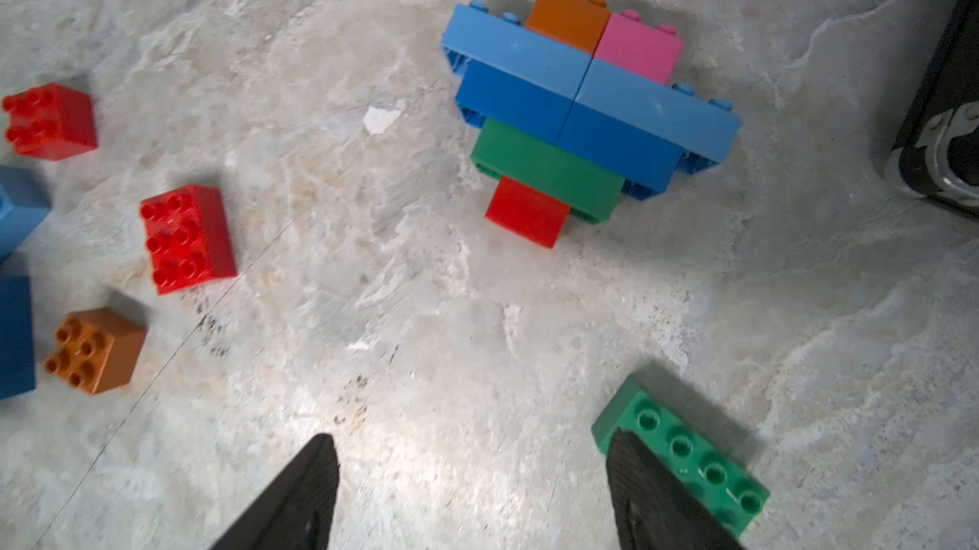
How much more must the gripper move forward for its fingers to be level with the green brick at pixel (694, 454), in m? 0.047
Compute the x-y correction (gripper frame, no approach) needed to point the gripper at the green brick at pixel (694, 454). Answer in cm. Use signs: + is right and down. (9.7, 6.4)
